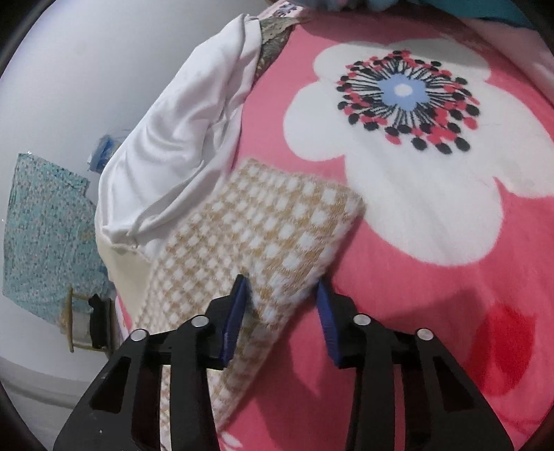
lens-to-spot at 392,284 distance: 3.4in
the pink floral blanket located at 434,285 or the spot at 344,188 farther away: The spot at 344,188
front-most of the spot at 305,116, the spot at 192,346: The spot at 192,346
